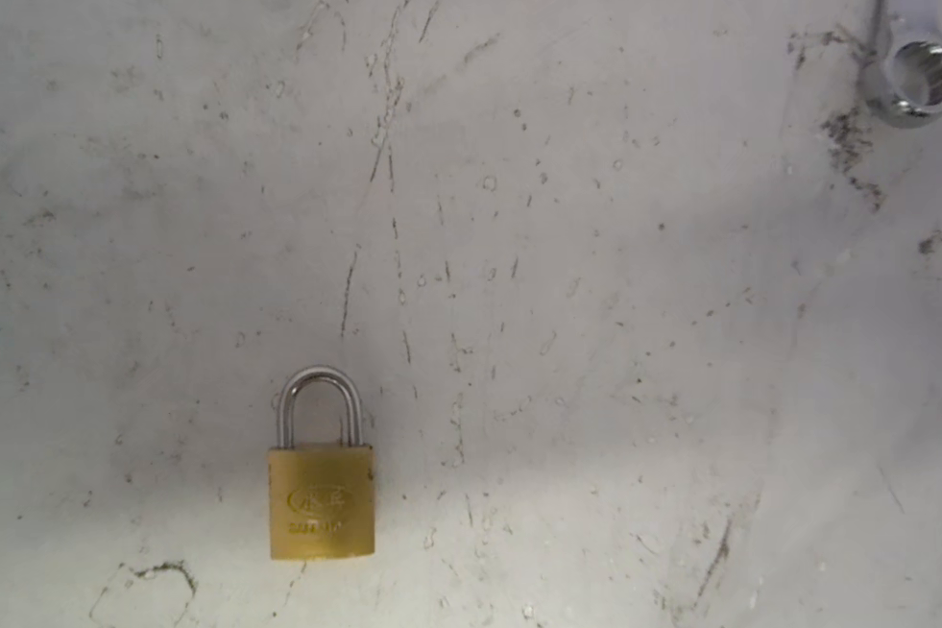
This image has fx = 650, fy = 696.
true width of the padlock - 2.4 cm
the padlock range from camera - 15.1 cm
